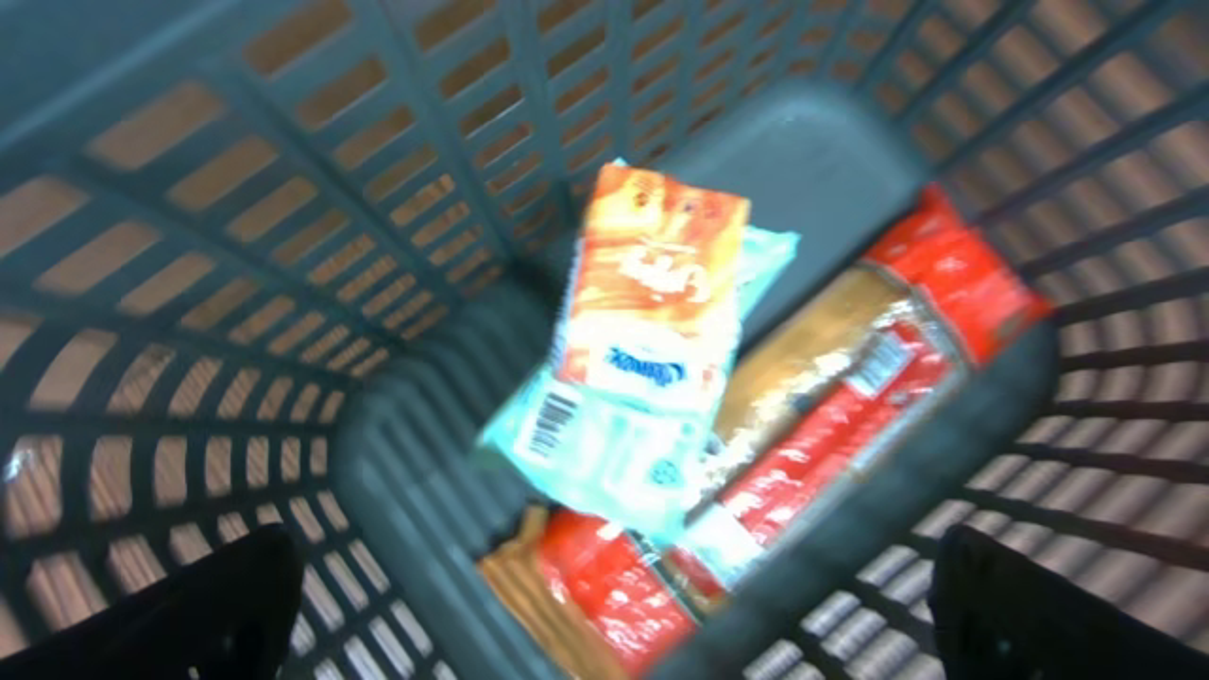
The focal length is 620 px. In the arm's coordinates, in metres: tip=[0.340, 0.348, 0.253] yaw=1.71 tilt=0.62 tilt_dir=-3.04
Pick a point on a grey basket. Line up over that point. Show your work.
Grey basket: pixel (295, 169)
Spot straight below the gripper: (595, 496)
Offset right in the image ≈ -0.083 m
Offset up in the image ≈ 0.091 m
Image right, in the arm's axes = (cos(yaw), sin(yaw)) = (cos(1.71), sin(1.71)) = (-0.139, 0.990)
Image up, in the arm's axes = (-sin(yaw), cos(yaw)) = (-0.990, -0.139)
Move = offset right × image right + offset up × image up = -0.083 × (-0.139, 0.990) + 0.091 × (-0.990, -0.139) = (-0.079, -0.095) m
New position = tip + move = (0.340, 0.348) + (-0.079, -0.095) = (0.261, 0.253) m
Distance to move = √((-0.079)² + (-0.095)²) = 0.124 m
Lined up already (within 0.02 m)? 0.124 ≥ 0.02, so no
